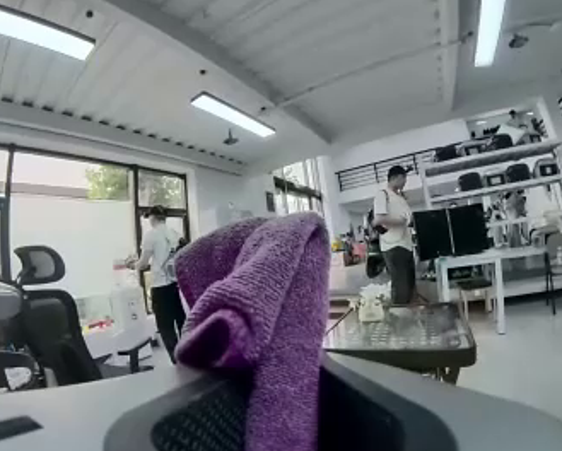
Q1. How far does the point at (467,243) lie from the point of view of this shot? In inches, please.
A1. 88.1 inches

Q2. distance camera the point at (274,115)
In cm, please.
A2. 349.0 centimetres

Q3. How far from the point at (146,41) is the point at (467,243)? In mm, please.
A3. 3533 millimetres

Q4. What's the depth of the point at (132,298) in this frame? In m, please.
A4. 2.734 metres

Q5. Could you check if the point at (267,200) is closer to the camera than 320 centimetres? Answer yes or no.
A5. No

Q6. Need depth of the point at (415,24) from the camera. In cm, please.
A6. 189.7 centimetres

